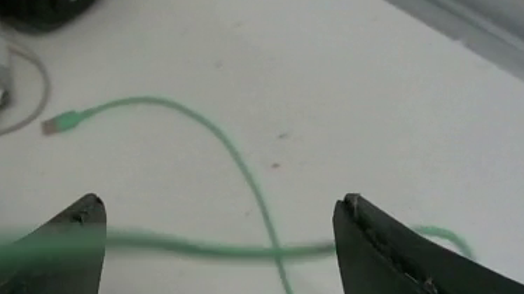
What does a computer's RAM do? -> It temporarily holds the data and programs the computer is currently using.
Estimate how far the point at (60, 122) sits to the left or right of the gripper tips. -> left: 132 millimetres
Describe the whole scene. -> A green cable curves and crosses over itself on a pale, slightly marked surface, with a connector at its left end. Two dark gripper fingers reach in from the bottom, and part of the cable near them is blurred. A grey cord and a dark object are partly visible at the upper left, and a grey strip runs across the upper right corner.
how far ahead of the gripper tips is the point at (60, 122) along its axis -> 225 millimetres
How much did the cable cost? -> The photo can't show what the cable cost, so I can't tell.
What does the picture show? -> A green cable with a connector on its end lies across a pale surface, with two dark gripper fingers at the bottom edge.
